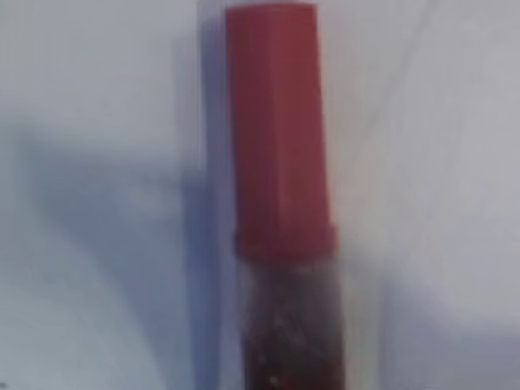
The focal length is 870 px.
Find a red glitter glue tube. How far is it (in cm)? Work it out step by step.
Location: (286, 233)
Endpoints: (244, 345), (341, 340)
Size in pixels = √((341 - 244)² + (345 - 340)²) = 97 px
Actual size ≈ 1.3 cm
Distance from the camera = focal length · actual size / size in pixels = 870 · 1.3 / 97 = 11.7 cm
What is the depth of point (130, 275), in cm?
12.4
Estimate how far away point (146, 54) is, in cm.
11.5
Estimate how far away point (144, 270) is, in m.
0.123
